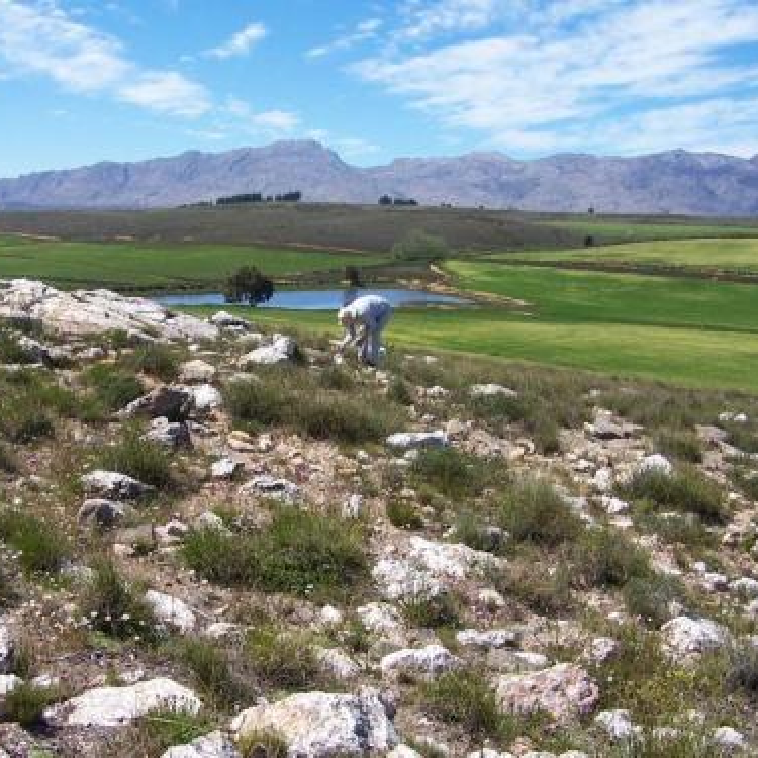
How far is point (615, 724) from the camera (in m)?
6.281
